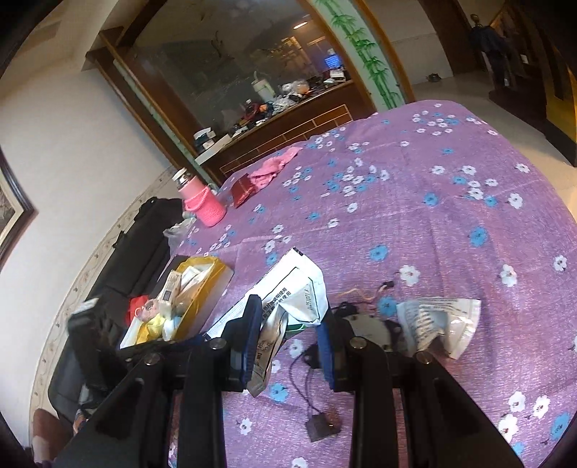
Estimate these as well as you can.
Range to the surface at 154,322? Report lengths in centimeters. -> Approx. 32.9 cm
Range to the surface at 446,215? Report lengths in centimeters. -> Approx. 22.7 cm
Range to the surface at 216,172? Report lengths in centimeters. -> Approx. 154.3 cm
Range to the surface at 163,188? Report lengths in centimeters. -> Approx. 170.0 cm
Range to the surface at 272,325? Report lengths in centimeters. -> Approx. 11.5 cm
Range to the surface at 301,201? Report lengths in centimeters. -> Approx. 44.1 cm
